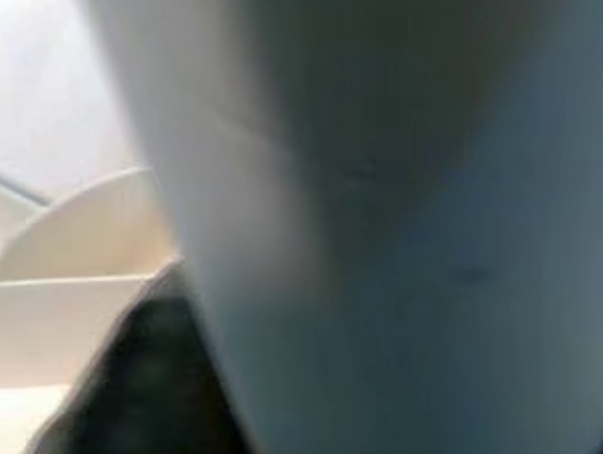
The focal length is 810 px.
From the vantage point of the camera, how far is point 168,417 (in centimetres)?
6.2

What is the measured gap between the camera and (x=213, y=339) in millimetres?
63

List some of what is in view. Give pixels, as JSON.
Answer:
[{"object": "leg", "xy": [424, 120]}]

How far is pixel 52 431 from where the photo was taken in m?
0.065

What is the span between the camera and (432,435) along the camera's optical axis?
0.056 m

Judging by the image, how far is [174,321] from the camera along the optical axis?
66 millimetres

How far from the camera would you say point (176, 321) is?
65 mm

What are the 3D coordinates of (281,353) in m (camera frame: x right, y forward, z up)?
(-0.001, 0.056, -0.009)

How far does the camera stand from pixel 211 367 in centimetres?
6.4

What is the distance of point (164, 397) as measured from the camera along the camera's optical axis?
0.063 m
